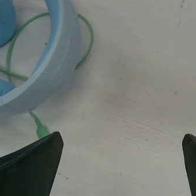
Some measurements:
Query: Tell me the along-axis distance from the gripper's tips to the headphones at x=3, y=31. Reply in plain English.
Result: The forward offset of the headphones at x=3, y=31 from the gripper's fingertips along the gripper's axis is 0.202 m.
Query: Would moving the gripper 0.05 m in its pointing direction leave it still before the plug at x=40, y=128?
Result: yes
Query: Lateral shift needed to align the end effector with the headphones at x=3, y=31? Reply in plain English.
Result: For the fingers to line up with the headphones at x=3, y=31, the hand should shift 0.173 m left.
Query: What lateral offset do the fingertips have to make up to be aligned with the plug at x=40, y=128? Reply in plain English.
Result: With respect to the gripper tips, the lateral displacement of the plug at x=40, y=128 is 0.122 m left.
